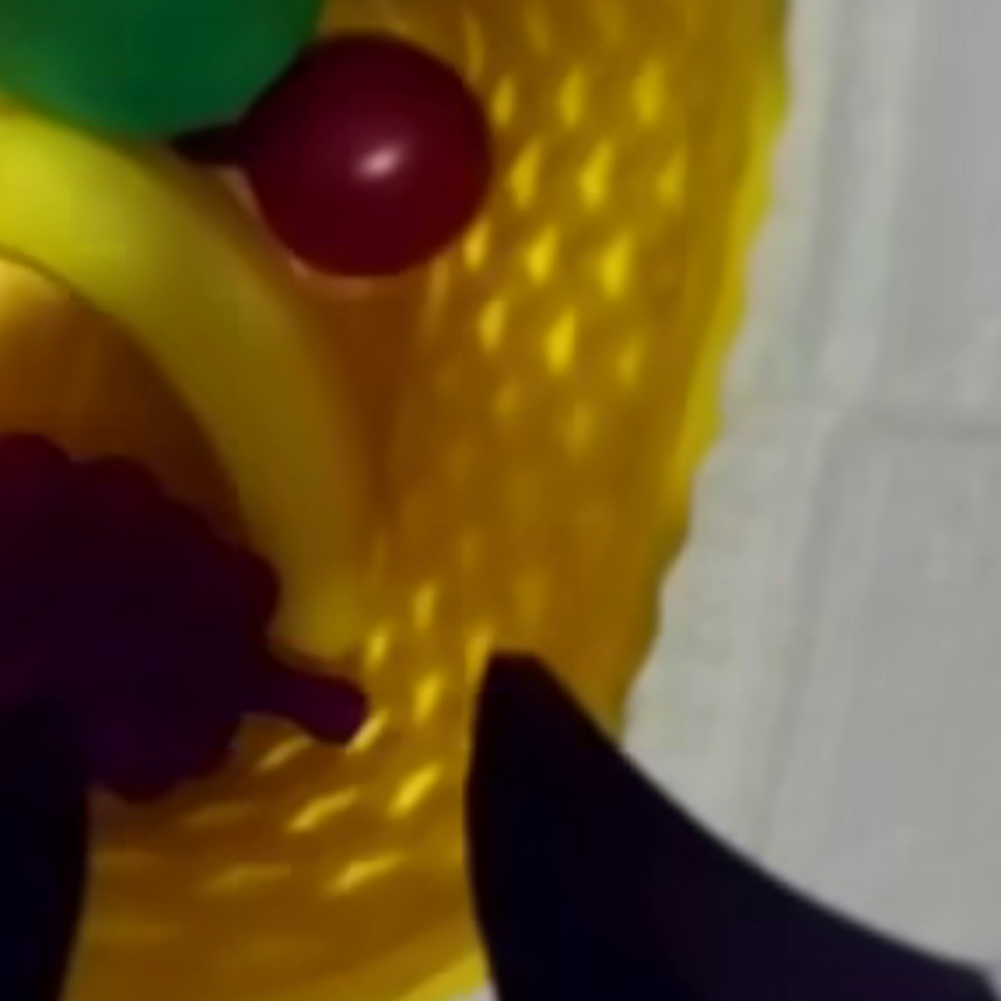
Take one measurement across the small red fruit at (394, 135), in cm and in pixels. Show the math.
True size ~ 4.4 cm
Edges: (270, 228), (463, 84)
Size in the image = sqrt((463 - 270)**2 + (228 - 84)**2) = 241 px
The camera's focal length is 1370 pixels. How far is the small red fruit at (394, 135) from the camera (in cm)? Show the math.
Depth = focal length * true size / size in the image = 1370 * 4.4 / 241 = 25.0 cm
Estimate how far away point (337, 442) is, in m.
0.25
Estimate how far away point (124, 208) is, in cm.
23.8
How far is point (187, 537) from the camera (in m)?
0.24
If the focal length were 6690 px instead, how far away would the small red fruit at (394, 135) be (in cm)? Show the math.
Depth = focal length * true size / size in the image = 6690 * 4.4 / 241 = 122.1 cm
